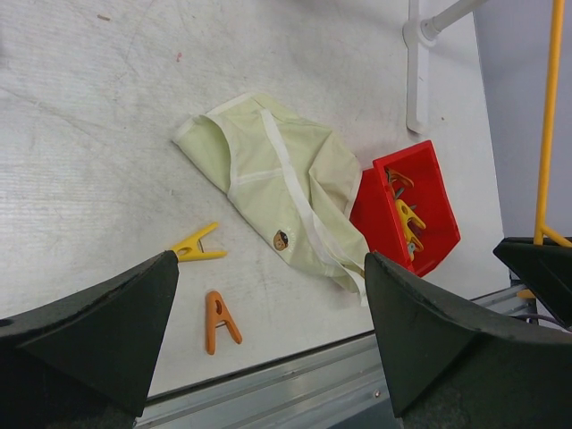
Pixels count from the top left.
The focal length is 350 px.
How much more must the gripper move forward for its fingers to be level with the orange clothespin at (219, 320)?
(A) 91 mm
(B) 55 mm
B
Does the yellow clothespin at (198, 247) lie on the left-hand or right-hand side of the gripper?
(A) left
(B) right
A
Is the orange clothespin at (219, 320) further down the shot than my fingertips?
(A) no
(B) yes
B
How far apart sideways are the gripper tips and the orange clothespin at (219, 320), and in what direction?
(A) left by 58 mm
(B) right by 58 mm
A
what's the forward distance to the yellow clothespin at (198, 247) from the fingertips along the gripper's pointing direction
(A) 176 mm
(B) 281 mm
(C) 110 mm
C
